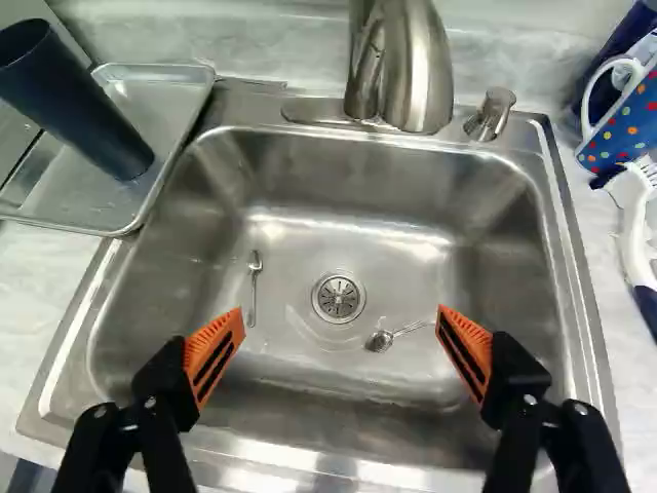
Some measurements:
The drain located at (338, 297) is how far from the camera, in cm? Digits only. 51.4
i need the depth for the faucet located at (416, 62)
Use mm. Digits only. 154
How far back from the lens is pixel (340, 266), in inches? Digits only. 21.0
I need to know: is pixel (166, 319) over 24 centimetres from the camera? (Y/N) Y.
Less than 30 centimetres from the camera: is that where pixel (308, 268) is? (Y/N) N.
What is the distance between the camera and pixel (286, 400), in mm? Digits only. 386
